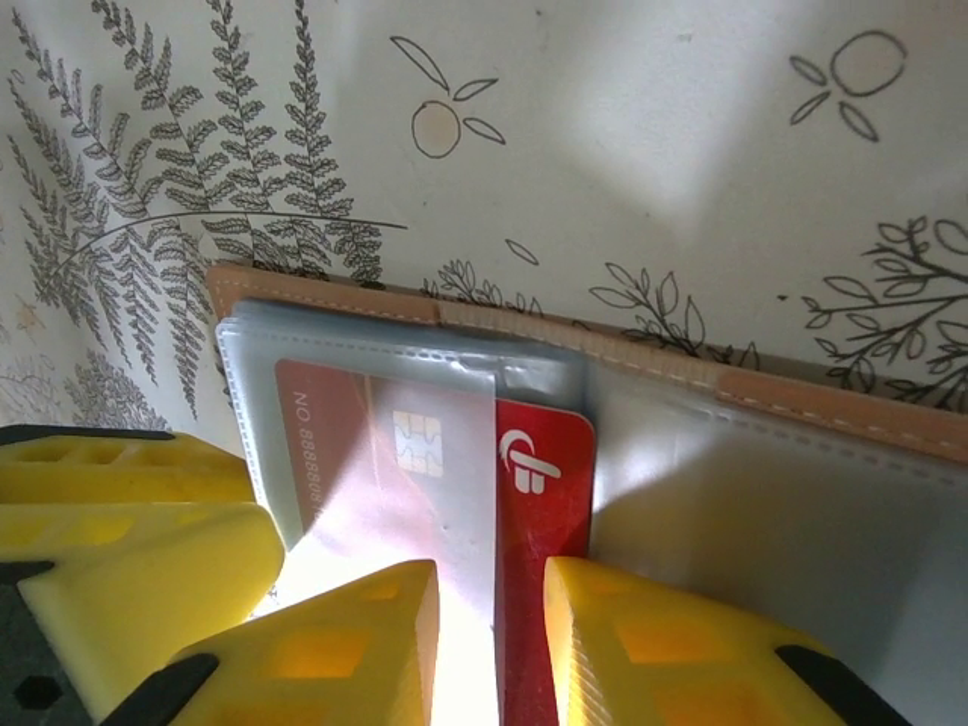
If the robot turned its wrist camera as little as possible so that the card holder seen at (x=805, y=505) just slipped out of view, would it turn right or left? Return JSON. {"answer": "left"}
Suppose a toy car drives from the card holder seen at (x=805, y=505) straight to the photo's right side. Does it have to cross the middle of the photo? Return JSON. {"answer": "no"}
